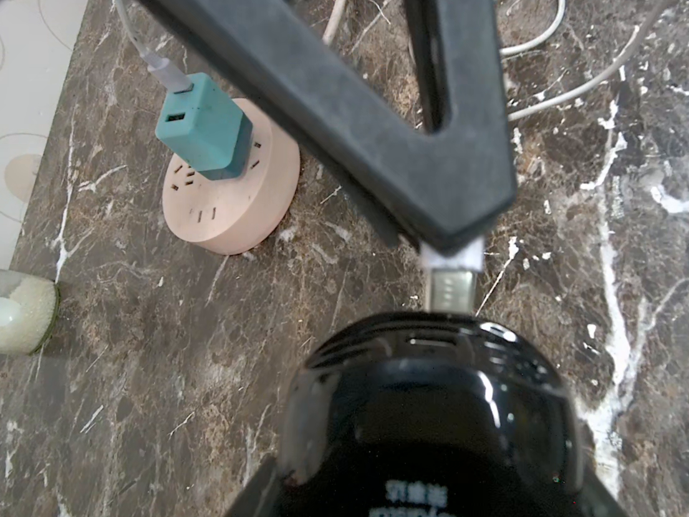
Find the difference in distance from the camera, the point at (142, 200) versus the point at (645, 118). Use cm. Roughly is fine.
22 centimetres
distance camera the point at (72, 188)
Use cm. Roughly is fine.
47 centimetres
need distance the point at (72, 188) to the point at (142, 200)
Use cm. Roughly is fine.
12 centimetres
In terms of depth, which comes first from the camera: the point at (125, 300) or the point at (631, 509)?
the point at (631, 509)
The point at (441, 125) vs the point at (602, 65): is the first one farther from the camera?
no
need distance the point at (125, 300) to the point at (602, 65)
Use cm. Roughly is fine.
37 centimetres
